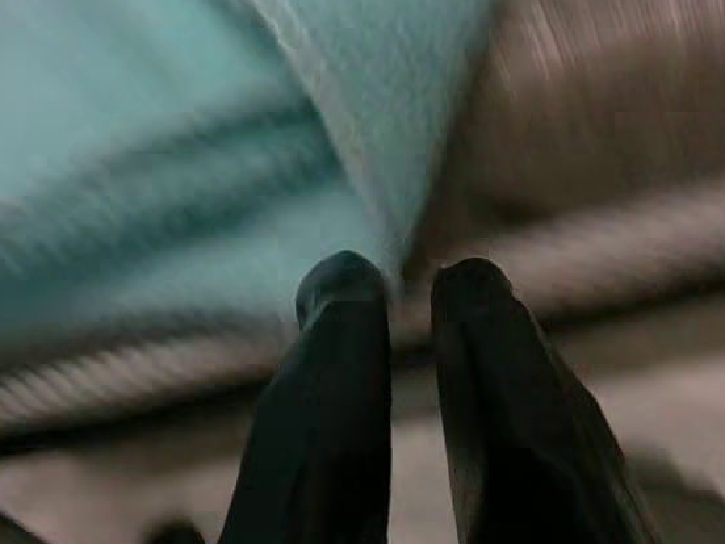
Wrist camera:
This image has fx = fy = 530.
Q: From this vantage point, how far off is the spot at pixel (364, 385)?
A: 0.233 meters B: 0.067 meters C: 0.125 meters
A: B
Q: What's the camera depth reading for the spot at pixel (544, 377)?
A: 0.065 meters B: 0.093 meters C: 0.045 meters D: 0.031 meters
A: A
Q: How far does the spot at pixel (448, 297) lie from the point of view of this shot?
A: 0.120 meters B: 0.081 meters
A: B
